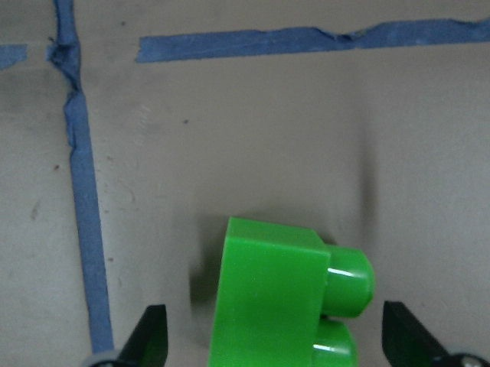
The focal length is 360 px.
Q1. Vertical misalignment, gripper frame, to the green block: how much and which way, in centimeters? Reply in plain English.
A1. It's 2.8 centimeters up.

